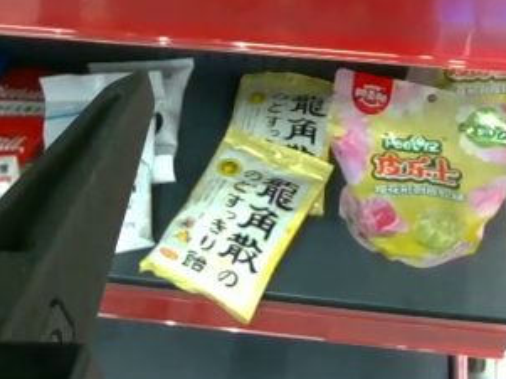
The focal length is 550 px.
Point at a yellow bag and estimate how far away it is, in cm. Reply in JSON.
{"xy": [217, 251], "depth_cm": 55.5}
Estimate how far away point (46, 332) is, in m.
0.075
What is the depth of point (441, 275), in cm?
56.8
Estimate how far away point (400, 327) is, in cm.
54.9
